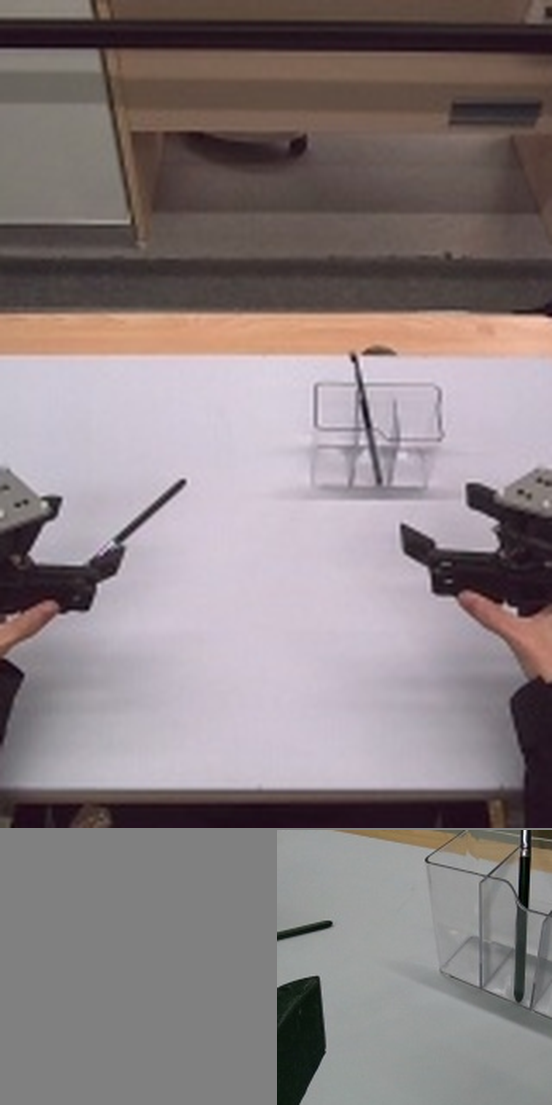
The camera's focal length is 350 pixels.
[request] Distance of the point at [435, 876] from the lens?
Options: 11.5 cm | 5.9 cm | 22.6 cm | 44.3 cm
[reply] 22.6 cm
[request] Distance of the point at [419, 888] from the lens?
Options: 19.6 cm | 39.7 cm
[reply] 39.7 cm
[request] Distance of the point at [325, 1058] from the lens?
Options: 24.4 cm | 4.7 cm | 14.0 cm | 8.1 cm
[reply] 24.4 cm
